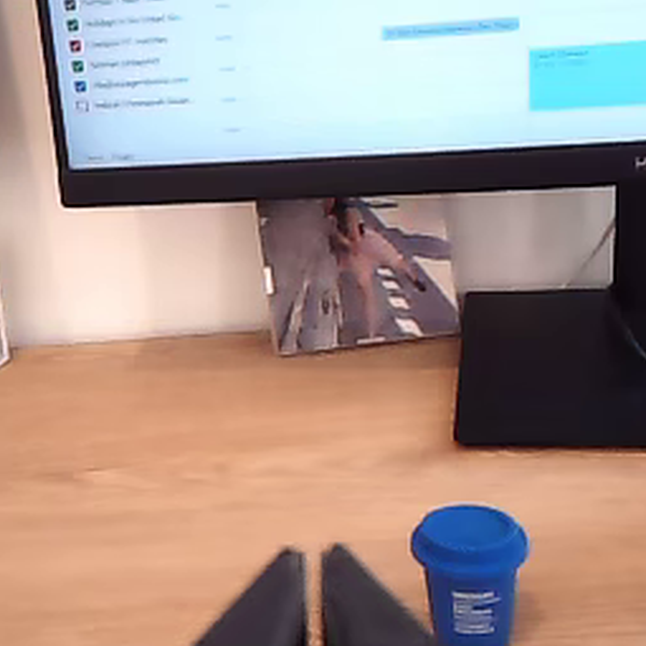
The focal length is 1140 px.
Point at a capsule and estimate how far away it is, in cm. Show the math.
Location: (469, 581)
Edge pixels: (426, 582), (518, 582)
Apparent size = 518 - 426 = 92 px
Real size ≈ 2.8 cm
Depth = focal length × real size / apparent size = 1140 × 2.8 / 92 = 34.7 cm
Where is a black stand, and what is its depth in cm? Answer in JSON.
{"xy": [561, 381], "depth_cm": 53.2}
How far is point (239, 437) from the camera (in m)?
0.54
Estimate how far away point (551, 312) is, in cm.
60.7
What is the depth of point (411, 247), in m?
0.60
